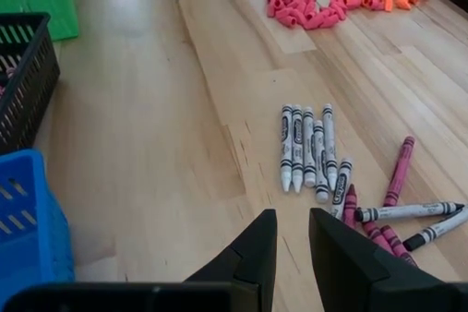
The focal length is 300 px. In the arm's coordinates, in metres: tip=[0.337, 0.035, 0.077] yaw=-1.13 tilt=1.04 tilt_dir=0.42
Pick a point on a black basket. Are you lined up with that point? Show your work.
Black basket: pixel (12, 35)
Where the gripper would land if it went straight down: (279, 293)
Offset right in the image ≈ -0.232 m
Offset up in the image ≈ 0.198 m
Image right, in the arm's axes = (cos(yaw), sin(yaw)) = (cos(-1.13), sin(-1.13)) = (0.427, -0.904)
Image up, in the arm's axes = (-sin(yaw), cos(yaw)) = (0.904, 0.427)
Move = offset right × image right + offset up × image up = -0.232 × (0.427, -0.904) + 0.198 × (0.904, 0.427) = (0.080, 0.294) m
Target = tip + move = (0.337, 0.035) + (0.080, 0.294) = (0.417, 0.329) m
Length of the move = √(0.080² + 0.294²) = 0.305 m
Lined up (within 0.02 m)? 0.305 ≥ 0.02, so no
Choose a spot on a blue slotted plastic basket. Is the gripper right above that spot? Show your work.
Blue slotted plastic basket: pixel (22, 240)
Where the gripper would land if it went straight down: (279, 293)
Offset right in the image ≈ -0.163 m
Offset up in the image ≈ 0.027 m
Image right, in the arm's axes = (cos(yaw), sin(yaw)) = (cos(-1.13), sin(-1.13)) = (0.427, -0.904)
Image up, in the arm's axes = (-sin(yaw), cos(yaw)) = (0.904, 0.427)
Move = offset right × image right + offset up × image up = -0.163 × (0.427, -0.904) + 0.027 × (0.904, 0.427) = (-0.045, 0.159) m
Target = tip + move = (0.337, 0.035) + (-0.045, 0.159) = (0.292, 0.194) m
Length of the move = √((-0.045)² + 0.159²) = 0.165 m
Lined up (within 0.02 m)? 0.165 ≥ 0.02, so no
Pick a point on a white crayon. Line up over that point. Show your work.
White crayon: pixel (307, 114)
Where the gripper would land if it went straight down: (279, 293)
Offset right in the image ≈ 0.027 m
Offset up in the image ≈ 0.150 m
Image right, in the arm's axes = (cos(yaw), sin(yaw)) = (cos(-1.13), sin(-1.13)) = (0.427, -0.904)
Image up, in the arm's axes = (-sin(yaw), cos(yaw)) = (0.904, 0.427)
Move = offset right × image right + offset up × image up = 0.027 × (0.427, -0.904) + 0.150 × (0.904, 0.427) = (0.147, 0.040) m
Target = tip + move = (0.337, 0.035) + (0.147, 0.040) = (0.484, 0.075) m
Length of the move = √(0.147² + 0.040²) = 0.152 m
Lined up before moving (within 0.02 m)? 0.152 ≥ 0.02, so no
